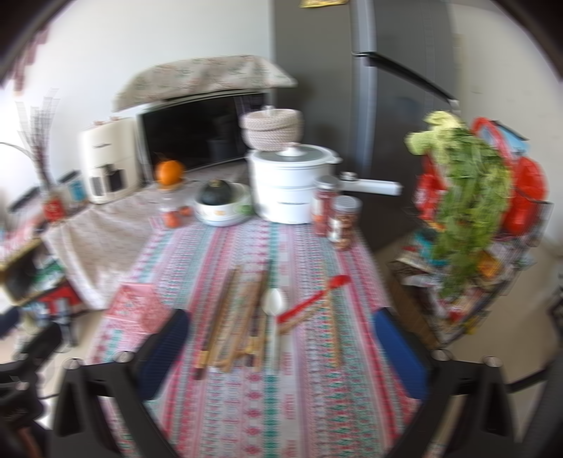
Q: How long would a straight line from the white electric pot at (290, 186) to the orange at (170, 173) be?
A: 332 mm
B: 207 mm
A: A
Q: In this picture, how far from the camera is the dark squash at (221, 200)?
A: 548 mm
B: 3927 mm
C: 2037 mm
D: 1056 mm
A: A
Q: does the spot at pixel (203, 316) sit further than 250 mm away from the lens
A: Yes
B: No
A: A
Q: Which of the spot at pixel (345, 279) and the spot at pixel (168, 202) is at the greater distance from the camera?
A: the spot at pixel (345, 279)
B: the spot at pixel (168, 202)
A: B
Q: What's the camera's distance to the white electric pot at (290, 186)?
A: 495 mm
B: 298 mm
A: A
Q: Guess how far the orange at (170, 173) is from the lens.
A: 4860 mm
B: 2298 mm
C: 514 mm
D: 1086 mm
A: C
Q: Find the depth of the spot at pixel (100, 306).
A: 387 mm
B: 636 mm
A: B
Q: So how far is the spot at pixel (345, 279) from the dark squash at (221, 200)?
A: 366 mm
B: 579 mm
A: A
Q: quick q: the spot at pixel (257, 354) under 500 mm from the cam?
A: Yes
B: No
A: A
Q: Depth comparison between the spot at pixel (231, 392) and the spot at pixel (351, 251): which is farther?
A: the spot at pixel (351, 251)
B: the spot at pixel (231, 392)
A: A
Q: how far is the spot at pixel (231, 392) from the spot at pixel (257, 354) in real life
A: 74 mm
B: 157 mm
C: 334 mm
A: A
